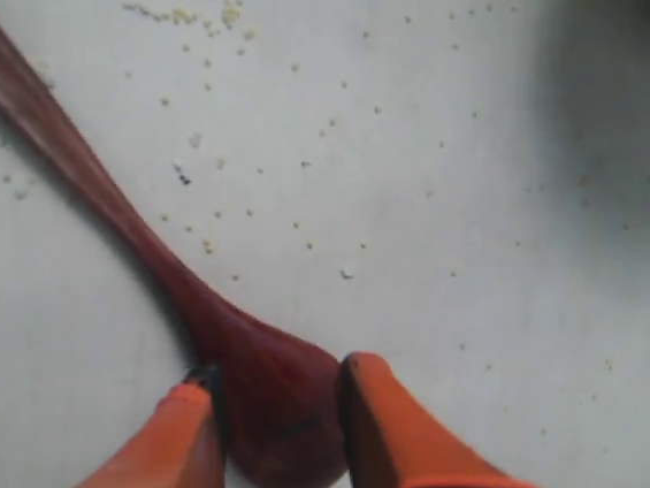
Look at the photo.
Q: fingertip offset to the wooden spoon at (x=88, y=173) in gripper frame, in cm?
left by 4.5 cm, up by 4.5 cm, forward by 2.8 cm
